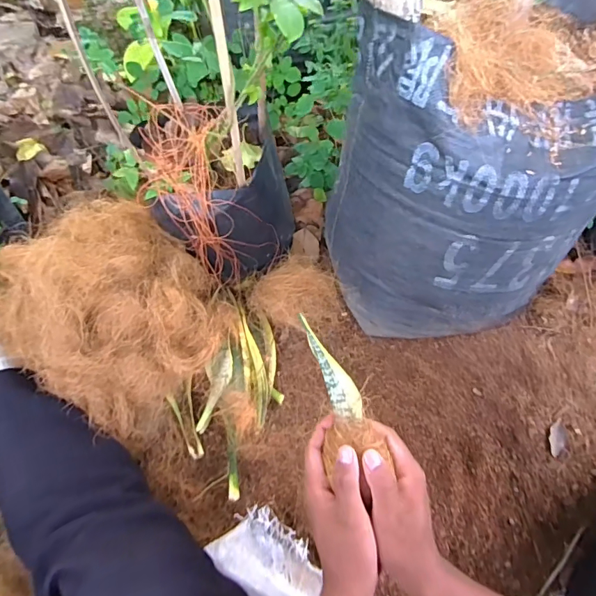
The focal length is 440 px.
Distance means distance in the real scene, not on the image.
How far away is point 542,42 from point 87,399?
695 millimetres

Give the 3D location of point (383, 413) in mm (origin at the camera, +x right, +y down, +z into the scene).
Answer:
(130, 177, 666)

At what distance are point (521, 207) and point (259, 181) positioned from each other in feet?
1.09

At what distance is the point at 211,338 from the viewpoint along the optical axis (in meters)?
0.62

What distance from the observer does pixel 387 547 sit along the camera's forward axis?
1.229ft

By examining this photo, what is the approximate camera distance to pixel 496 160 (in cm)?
46.7

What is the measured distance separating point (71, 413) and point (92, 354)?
0.10 m

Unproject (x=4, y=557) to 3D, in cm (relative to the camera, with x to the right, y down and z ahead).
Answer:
(-36.6, 32.4, 54.4)

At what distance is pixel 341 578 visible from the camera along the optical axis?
36.9 centimetres

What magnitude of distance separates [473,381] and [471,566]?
9.95 inches

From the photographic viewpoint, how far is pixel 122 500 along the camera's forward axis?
50.4 centimetres

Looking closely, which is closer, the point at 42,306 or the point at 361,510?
the point at 361,510

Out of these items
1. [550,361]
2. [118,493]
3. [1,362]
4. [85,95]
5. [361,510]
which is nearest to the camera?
[361,510]

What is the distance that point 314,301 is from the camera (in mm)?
696

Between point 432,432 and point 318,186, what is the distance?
18.44 inches

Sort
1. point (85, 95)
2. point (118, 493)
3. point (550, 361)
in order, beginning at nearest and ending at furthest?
point (118, 493) < point (550, 361) < point (85, 95)

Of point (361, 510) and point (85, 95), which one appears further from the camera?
point (85, 95)

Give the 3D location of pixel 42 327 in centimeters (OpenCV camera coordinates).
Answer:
(-31.2, 3.6, 53.4)

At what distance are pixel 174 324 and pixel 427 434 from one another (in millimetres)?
403

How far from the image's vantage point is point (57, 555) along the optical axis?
1.465ft

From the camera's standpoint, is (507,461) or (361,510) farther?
(507,461)

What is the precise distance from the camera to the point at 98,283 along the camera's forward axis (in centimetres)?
56.7

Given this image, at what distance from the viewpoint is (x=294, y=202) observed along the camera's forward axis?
81.2 cm
